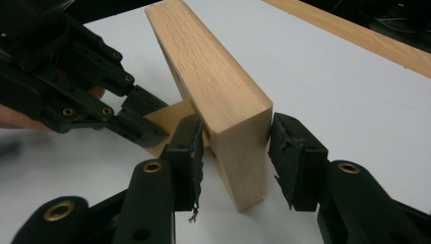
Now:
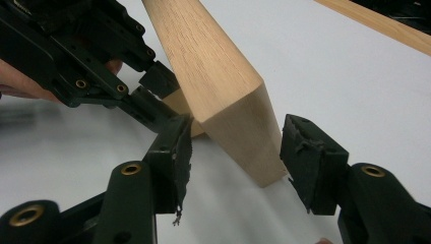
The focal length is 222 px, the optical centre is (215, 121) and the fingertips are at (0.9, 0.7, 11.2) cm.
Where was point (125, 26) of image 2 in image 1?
[103, 55]
